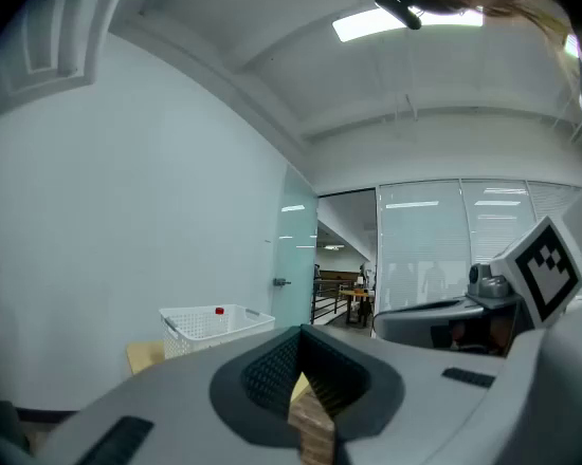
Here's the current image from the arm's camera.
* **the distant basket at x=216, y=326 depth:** 61 cm
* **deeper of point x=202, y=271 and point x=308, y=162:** Point x=308, y=162
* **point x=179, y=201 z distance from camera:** 94 cm
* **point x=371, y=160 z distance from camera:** 210 cm
